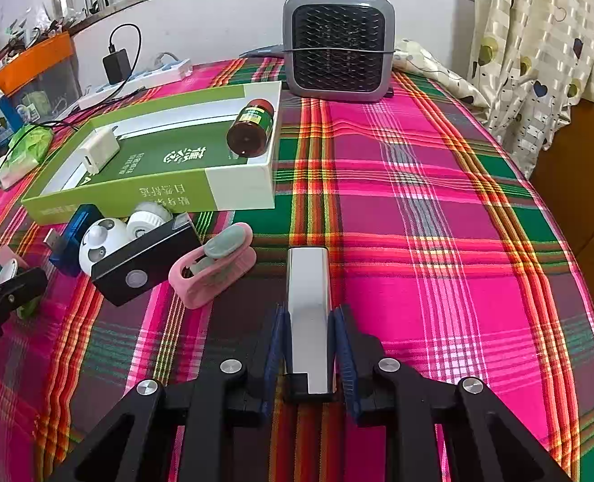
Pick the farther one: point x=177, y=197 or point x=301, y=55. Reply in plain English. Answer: Of point x=177, y=197 and point x=301, y=55, the camera is farther from point x=301, y=55.
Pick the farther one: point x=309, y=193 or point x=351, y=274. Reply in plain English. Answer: Of point x=309, y=193 and point x=351, y=274, the camera is farther from point x=309, y=193.
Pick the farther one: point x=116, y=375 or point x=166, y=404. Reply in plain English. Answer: Of point x=116, y=375 and point x=166, y=404, the camera is farther from point x=116, y=375.
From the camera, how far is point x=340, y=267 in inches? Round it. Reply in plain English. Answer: The picture puts point x=340, y=267 at a depth of 6 inches.
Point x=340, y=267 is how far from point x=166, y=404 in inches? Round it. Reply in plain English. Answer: As the crow flies, point x=166, y=404 to point x=340, y=267 is 4 inches.
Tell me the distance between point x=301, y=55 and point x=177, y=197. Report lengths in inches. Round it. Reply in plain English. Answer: Going straight from point x=301, y=55 to point x=177, y=197 covers 8 inches.
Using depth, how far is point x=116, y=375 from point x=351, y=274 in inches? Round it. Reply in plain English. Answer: Straight-line distance, point x=116, y=375 to point x=351, y=274: 5 inches.
